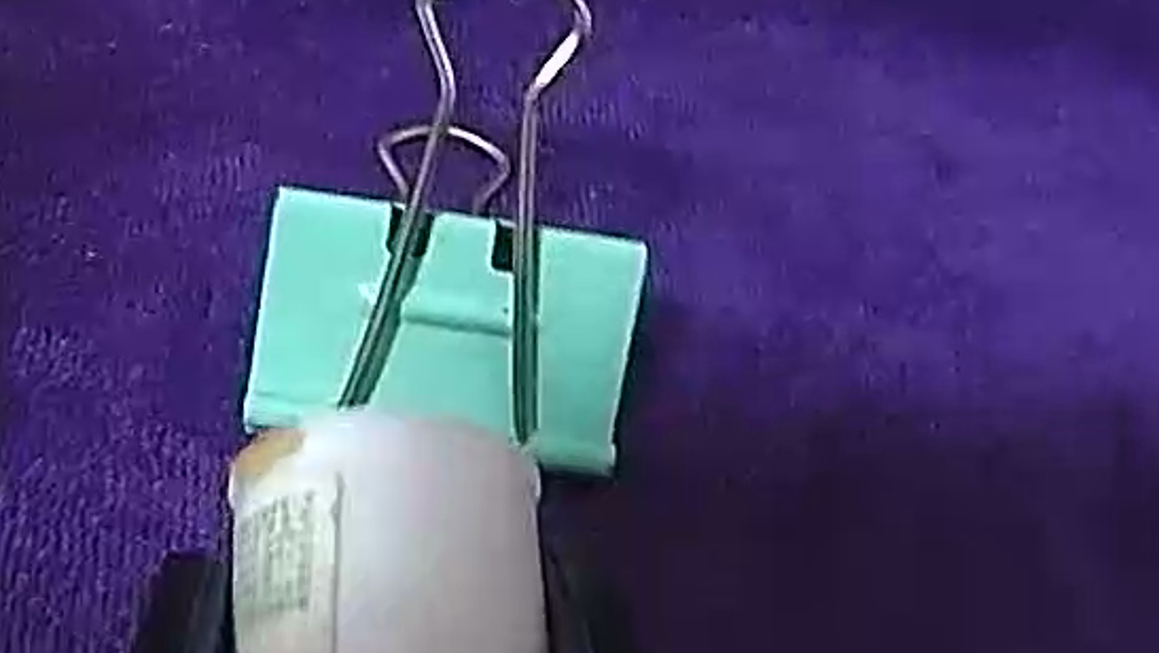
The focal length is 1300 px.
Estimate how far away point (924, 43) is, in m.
0.194
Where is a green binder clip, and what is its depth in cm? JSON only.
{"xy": [482, 316], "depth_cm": 13.7}
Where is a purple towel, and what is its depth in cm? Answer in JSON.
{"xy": [1081, 545], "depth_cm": 14.7}
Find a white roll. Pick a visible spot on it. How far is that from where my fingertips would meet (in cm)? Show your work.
Where the fingertips would meet: at (384, 609), depth ≈ 13.1 cm
White roll: at (386, 565), depth ≈ 10.4 cm
Ahead = object depth - fingertip depth = 10.4 - 13.1 = -2.7 cm
Right of the fingertips ≈ 0.0 cm
Down from the fingertips ≈ -1.1 cm
Total distance = √(ahead² + right² + down²) = √((-2.7)² + 0.0² + (-1.1)²) = 2.9 cm
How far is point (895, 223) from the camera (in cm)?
17.9
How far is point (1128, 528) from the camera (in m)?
0.150
